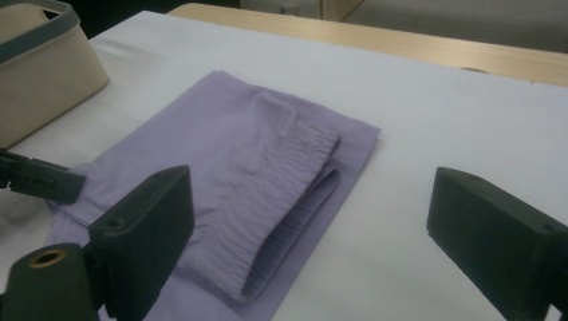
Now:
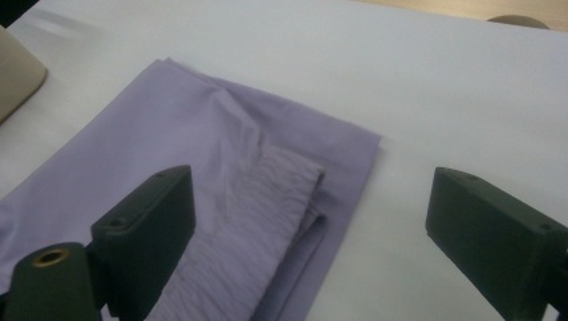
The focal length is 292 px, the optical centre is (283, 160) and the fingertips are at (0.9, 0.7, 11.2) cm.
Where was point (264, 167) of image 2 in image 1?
[298, 134]
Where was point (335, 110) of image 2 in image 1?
[348, 112]
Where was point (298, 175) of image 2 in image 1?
[323, 138]
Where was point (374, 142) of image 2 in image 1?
[376, 133]
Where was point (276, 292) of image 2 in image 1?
[300, 217]
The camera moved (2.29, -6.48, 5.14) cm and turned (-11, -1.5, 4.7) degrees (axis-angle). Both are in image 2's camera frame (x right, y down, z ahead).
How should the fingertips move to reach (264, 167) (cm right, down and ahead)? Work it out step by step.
In image 1: (298, 134)
Lens distortion: small
Without the rotation = (298, 134) rotated by (11, 1.5, -4.7) degrees = (302, 74)
Disparity in y = 74 - 167 = -93 px
Pixels from centre = 74 - 160 = -86 px
Depth = (focal length × move down - pixels from centre × move ahead) / disparity = (292 × (-6.48) - (-86) × 5.14) / (-93) = (-1892.16 - (-442.04)) / (-93) = -1450.12 / (-93) = 15.6 cm
Right of the camera = (x - centre x) × depth / focal length = (264 - 283) × 15.6 / 292 = -1.0 cm
Down from the camera = (y - centre y) × depth / focal length = (167 - 160) × 15.6 / 292 = 0.4 cm
From the fingertips = (right, down, depth) - fingertips = (-1.0, 0.4, 15.6) - (0.9, 0.7, 11.2) = (-1.9, -0.3, 4.4) cm
Between the fingers? no
